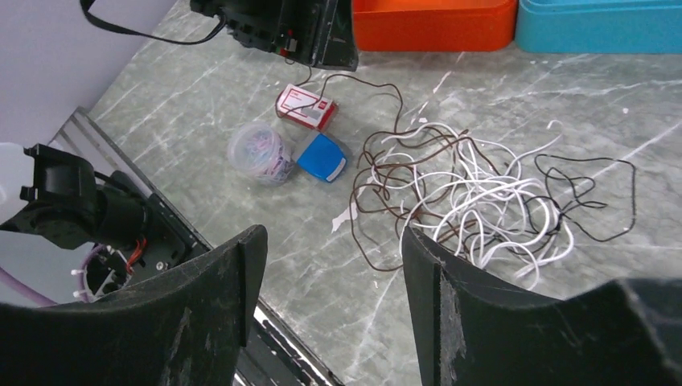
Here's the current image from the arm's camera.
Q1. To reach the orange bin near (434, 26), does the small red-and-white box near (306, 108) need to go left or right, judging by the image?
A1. right

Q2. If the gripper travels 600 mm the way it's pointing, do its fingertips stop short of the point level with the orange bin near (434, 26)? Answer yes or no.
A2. No.

